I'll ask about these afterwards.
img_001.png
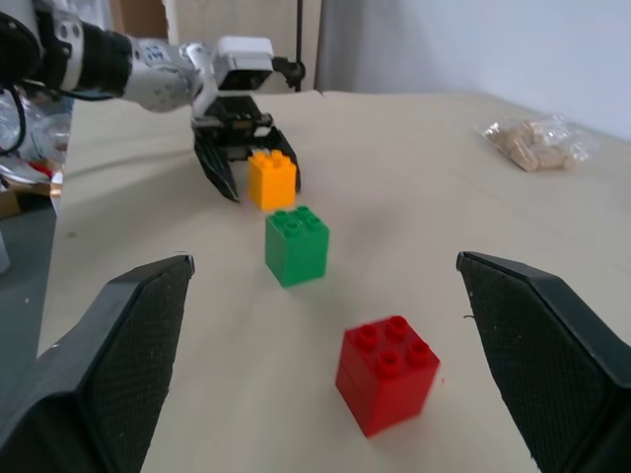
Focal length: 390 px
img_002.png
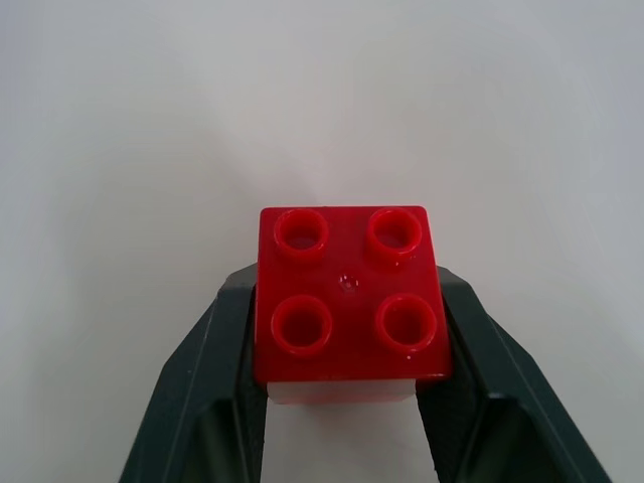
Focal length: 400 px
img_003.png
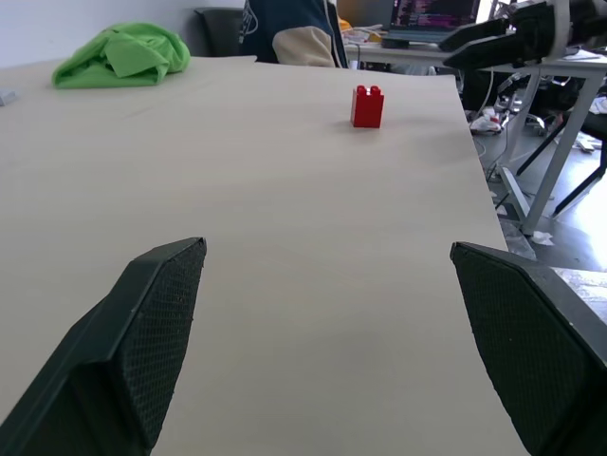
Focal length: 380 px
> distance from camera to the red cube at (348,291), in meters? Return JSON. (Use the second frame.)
{"answer_m": 0.069}
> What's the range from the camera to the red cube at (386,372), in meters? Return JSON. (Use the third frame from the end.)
{"answer_m": 0.154}
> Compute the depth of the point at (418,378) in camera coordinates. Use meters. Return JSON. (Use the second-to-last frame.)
{"answer_m": 0.064}
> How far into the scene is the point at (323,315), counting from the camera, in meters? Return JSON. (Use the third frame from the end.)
{"answer_m": 0.244}
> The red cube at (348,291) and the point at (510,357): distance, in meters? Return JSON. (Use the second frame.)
{"answer_m": 0.027}
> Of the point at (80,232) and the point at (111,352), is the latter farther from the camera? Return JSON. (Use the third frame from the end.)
{"answer": false}
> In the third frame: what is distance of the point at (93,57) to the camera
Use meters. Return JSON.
{"answer_m": 0.570}
